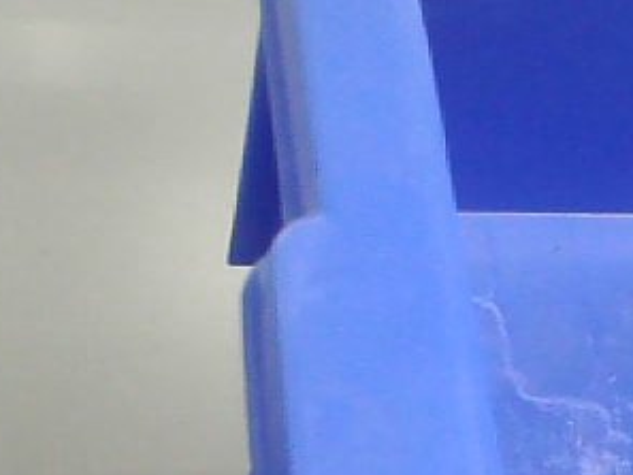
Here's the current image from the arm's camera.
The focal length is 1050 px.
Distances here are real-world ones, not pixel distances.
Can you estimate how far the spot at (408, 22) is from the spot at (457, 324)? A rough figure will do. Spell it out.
Four centimetres.

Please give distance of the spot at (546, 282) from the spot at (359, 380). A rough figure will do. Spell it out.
Twenty-four centimetres.

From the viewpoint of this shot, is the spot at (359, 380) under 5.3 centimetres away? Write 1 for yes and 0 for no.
0

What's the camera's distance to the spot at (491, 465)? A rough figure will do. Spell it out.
Nine centimetres.

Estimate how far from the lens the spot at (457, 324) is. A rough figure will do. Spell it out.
Ten centimetres.

